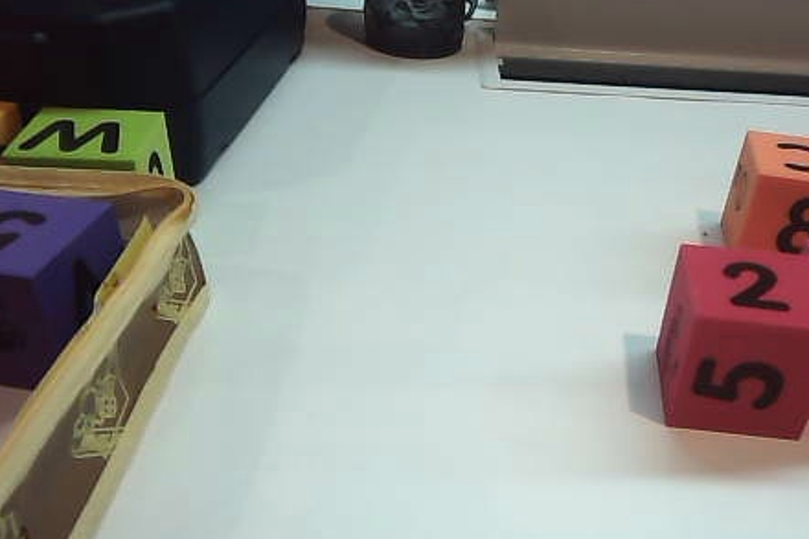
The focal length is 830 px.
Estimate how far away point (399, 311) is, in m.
0.359
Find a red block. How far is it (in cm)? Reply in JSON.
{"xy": [751, 335], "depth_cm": 28.6}
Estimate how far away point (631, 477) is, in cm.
29.2
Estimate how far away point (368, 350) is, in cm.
33.6
